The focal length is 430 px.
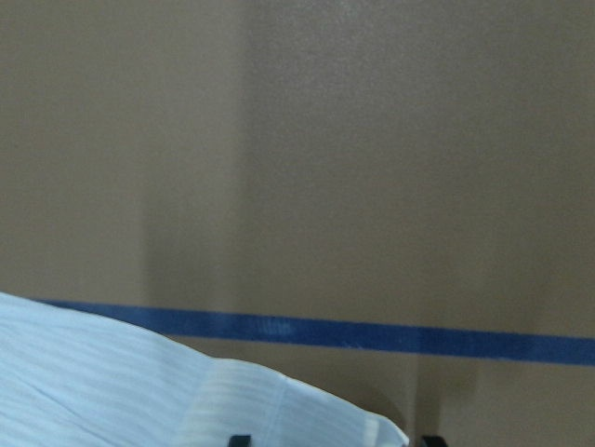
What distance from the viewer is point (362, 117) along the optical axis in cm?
15.1

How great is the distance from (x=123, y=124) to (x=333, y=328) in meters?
0.11

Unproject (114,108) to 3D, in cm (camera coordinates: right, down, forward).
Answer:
(-6.7, -4.1, 15.6)

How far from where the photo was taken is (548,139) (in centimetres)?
14.7

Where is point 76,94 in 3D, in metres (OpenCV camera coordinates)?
(-0.081, -0.047, 0.157)

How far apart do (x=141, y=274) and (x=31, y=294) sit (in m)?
0.04

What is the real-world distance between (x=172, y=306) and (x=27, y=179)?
2.84 inches

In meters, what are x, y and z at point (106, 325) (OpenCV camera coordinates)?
(-0.072, 0.039, 0.161)

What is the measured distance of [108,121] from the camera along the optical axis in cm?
15.7

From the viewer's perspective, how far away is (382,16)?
148 mm

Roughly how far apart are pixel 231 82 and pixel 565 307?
0.14m

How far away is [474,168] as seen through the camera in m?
0.15

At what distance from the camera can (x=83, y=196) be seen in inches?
6.27

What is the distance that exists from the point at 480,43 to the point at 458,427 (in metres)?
0.14

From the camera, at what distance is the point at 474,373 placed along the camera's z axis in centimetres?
15.4

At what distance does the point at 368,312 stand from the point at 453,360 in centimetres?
3.5

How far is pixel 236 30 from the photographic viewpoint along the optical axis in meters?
0.15

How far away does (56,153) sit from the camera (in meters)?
0.16
